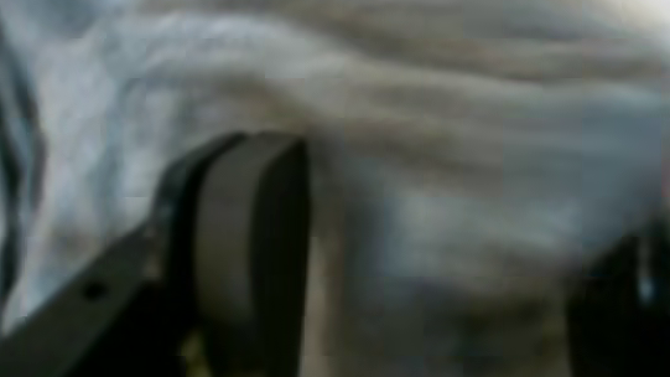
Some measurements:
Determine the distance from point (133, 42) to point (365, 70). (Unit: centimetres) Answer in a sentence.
The vector from point (133, 42) to point (365, 70) has a length of 4.5 centimetres.
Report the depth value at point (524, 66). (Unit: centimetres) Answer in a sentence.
Along the camera's viewing axis, point (524, 66) is 10.2 centimetres out.
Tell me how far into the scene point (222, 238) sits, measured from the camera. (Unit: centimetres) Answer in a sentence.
The z-distance from the camera to point (222, 238) is 8.8 centimetres.
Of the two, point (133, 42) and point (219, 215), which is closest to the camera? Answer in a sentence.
Between point (133, 42) and point (219, 215), the one more in the foreground is point (219, 215).
